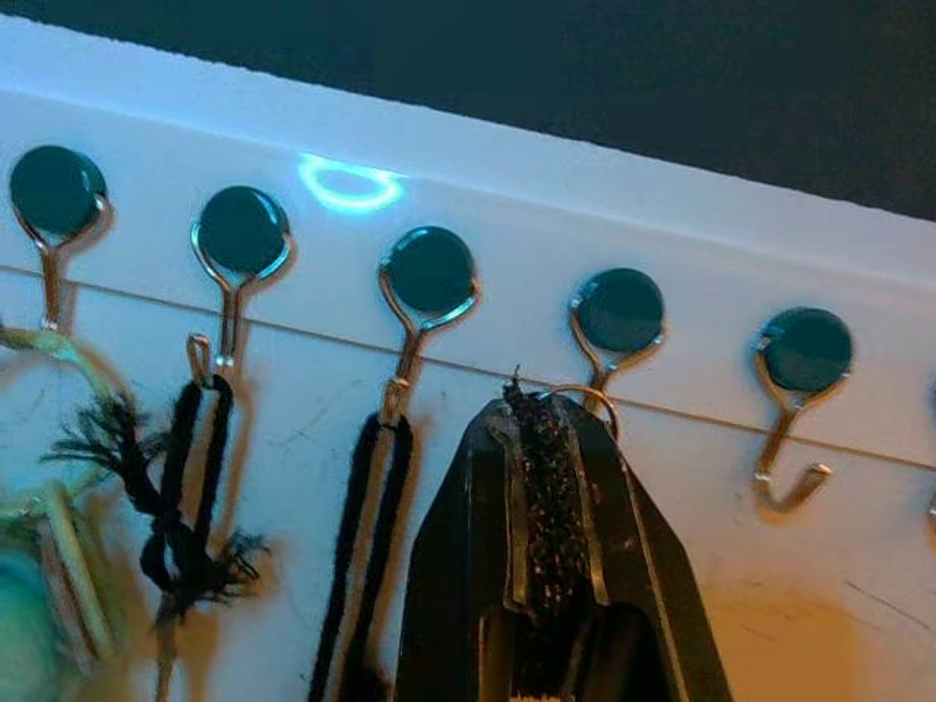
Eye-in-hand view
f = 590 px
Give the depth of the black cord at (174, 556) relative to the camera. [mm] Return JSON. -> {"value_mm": 126}
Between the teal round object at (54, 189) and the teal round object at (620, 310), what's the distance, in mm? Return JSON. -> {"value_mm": 123}
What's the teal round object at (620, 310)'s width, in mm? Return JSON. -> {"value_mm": 18}
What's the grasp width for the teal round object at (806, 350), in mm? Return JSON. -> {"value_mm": 19}
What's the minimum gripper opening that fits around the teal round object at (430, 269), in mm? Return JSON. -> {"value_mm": 18}
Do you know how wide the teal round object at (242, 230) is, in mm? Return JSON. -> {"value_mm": 19}
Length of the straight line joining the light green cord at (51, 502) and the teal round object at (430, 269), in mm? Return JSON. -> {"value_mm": 93}
